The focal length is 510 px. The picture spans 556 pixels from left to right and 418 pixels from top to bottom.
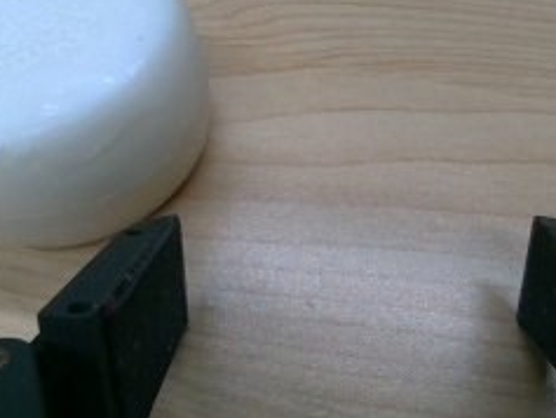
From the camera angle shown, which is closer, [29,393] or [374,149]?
[29,393]

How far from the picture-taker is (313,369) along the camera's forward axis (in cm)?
9.9

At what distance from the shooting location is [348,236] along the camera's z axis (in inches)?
4.48

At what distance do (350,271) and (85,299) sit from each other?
0.196ft

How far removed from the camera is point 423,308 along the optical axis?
0.342 feet

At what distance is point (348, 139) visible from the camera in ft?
0.419

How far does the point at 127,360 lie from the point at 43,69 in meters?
0.055

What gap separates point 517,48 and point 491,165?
0.043 meters

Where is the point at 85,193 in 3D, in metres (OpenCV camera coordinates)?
(-0.035, -0.003, 0.097)

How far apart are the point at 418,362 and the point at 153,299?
0.177ft

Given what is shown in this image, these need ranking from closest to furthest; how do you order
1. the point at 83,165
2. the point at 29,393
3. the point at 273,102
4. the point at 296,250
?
the point at 29,393, the point at 83,165, the point at 296,250, the point at 273,102

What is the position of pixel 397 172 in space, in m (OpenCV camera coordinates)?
(0.029, -0.009, 0.122)

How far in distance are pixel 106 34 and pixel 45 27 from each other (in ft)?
0.038

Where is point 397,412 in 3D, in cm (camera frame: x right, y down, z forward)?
(2.3, 3.9, 9.4)

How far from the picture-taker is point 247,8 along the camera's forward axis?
15.4 cm

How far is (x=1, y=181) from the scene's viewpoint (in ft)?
0.297

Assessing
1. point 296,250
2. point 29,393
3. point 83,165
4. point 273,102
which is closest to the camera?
point 29,393

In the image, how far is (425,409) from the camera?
0.094m

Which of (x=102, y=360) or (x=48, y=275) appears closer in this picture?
(x=102, y=360)

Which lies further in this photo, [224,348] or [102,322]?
[224,348]

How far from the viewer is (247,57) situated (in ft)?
0.472

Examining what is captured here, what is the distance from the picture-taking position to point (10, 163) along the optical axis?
0.289 ft

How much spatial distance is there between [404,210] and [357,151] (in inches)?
0.77
